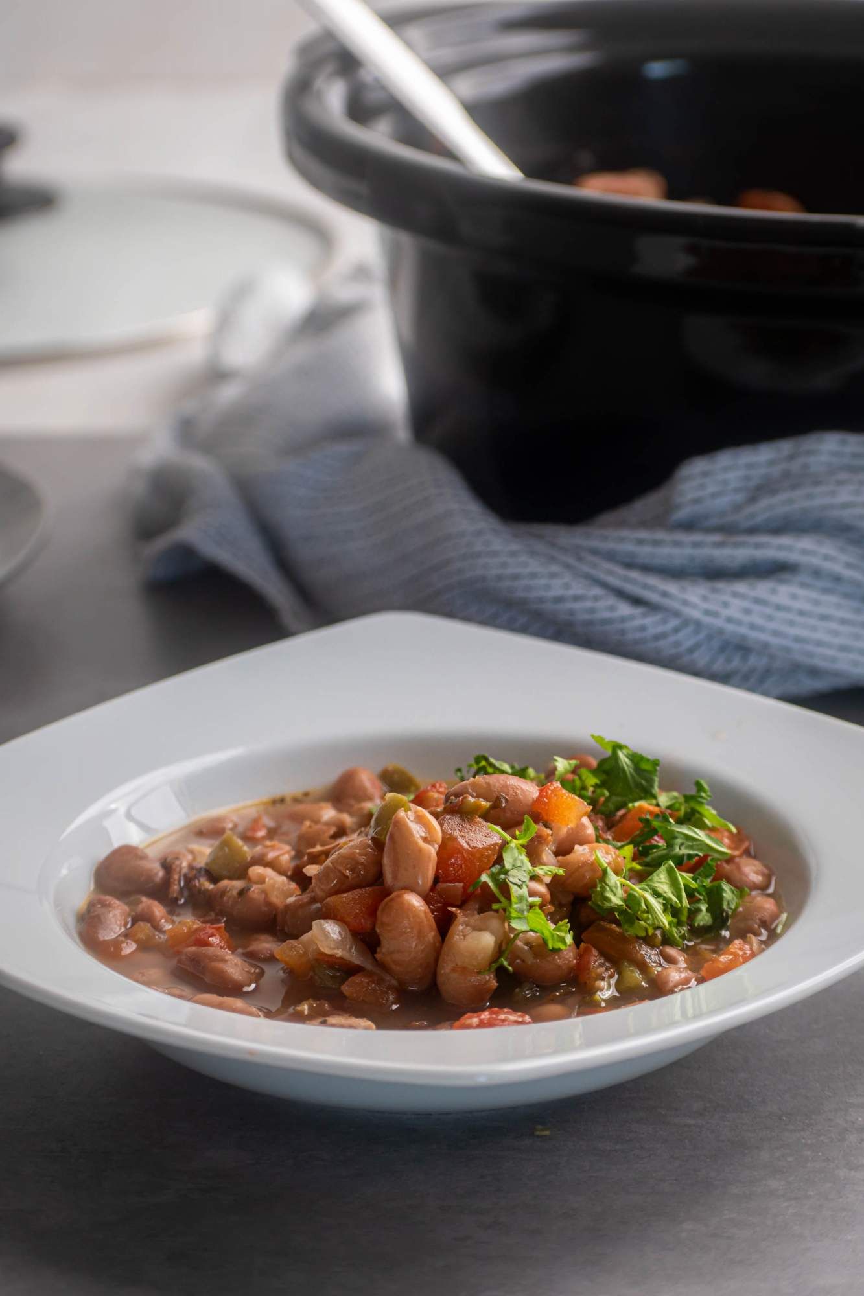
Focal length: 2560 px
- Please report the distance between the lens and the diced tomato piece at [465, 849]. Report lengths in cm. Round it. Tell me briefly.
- About 45cm.
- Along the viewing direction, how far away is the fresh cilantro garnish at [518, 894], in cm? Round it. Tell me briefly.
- About 44cm.
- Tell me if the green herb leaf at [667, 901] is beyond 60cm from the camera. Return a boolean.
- false
